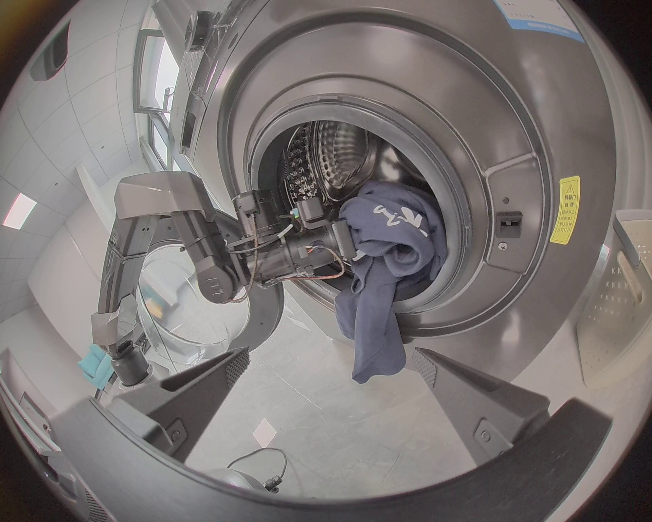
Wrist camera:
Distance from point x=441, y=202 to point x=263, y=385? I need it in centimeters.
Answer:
81.8
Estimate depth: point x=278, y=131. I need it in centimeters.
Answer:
15.8
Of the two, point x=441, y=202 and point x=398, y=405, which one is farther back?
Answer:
point x=398, y=405
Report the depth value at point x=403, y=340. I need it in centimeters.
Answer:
31.3
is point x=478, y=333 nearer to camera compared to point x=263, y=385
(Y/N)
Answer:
Y
